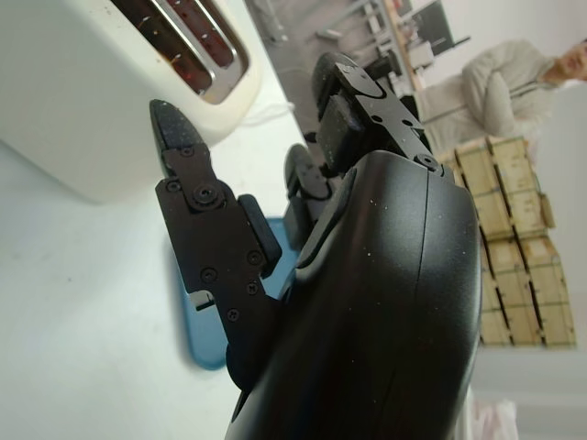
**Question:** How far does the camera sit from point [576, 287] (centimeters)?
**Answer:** 235.5 cm.

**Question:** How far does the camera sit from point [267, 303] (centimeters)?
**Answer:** 6.8 cm.

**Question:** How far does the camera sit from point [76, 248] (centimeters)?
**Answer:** 23.4 cm.

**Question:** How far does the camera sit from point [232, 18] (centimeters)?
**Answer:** 22.9 cm.

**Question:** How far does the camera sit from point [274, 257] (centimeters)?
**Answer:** 7.7 cm.

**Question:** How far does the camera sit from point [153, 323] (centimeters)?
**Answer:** 26.6 cm.

